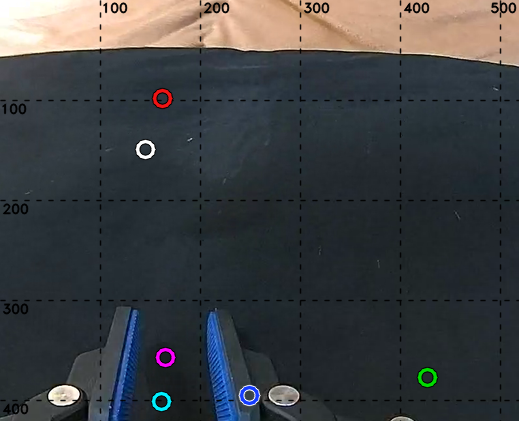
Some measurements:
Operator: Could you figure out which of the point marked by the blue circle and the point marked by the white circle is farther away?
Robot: The point marked by the white circle.
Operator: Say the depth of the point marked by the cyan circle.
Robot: 119 mm.
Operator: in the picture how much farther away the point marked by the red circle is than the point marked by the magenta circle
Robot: 68 mm.
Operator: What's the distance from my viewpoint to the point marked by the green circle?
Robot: 120 mm.
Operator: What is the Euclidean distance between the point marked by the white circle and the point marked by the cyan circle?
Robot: 110 mm.
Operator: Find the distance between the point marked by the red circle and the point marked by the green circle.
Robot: 170 mm.
